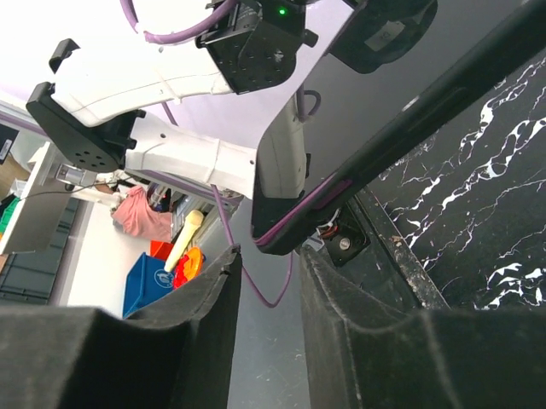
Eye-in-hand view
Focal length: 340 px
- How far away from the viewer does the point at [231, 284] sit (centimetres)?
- 10.1 cm.
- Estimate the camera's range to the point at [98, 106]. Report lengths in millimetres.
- 334 mm.
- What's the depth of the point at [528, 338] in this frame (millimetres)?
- 32 mm.
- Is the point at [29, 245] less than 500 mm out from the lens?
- No.
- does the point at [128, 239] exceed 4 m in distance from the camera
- No.
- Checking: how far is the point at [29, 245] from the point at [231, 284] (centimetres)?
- 97.4 cm.
